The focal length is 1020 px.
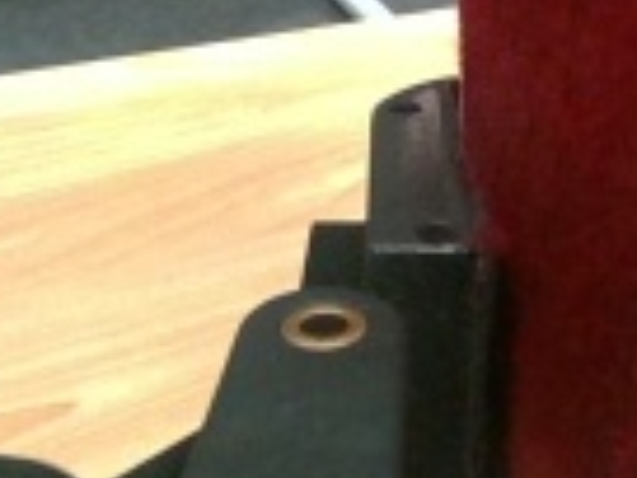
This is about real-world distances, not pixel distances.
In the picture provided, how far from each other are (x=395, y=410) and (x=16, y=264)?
1.032ft

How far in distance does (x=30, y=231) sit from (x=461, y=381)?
0.314 m

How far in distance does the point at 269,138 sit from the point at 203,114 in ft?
0.109

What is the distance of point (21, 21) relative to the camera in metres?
1.750

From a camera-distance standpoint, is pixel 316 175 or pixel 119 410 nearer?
pixel 119 410

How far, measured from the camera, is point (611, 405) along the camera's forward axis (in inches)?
2.98

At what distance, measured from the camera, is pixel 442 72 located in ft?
1.634

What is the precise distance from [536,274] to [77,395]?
261mm

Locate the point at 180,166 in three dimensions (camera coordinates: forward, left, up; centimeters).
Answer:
(41.5, 5.5, 3.0)

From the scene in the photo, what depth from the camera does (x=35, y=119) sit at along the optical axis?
0.434 metres

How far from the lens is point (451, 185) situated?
3.56 inches

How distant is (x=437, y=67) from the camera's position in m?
0.501

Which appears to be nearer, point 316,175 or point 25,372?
point 25,372

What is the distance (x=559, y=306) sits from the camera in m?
0.075

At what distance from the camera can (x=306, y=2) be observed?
1907 mm

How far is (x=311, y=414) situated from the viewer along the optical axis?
2.65 inches

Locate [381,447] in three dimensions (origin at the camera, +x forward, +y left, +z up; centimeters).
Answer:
(6.4, -0.4, -1.3)

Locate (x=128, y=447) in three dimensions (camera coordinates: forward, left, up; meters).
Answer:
(0.305, 0.054, -0.059)

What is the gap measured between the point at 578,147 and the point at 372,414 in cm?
2.3
